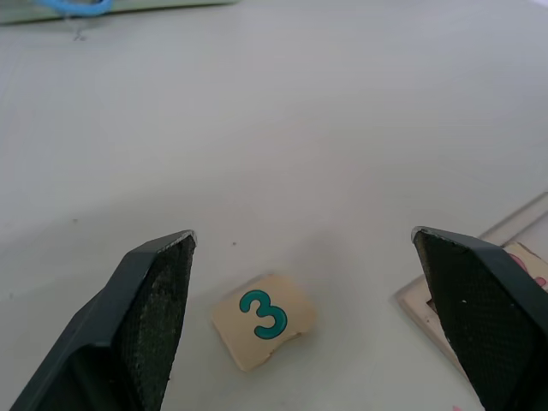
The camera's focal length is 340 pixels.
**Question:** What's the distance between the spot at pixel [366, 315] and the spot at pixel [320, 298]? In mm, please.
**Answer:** Around 20 mm.

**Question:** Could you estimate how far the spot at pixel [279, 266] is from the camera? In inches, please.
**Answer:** Around 6.0 in.

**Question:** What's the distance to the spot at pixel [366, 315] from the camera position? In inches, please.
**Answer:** Around 5.6 in.

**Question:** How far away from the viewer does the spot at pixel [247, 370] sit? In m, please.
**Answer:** Around 0.120 m.

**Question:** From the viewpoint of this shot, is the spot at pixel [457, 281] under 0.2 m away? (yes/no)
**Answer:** Yes.

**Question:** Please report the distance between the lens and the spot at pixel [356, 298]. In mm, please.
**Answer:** Around 146 mm.

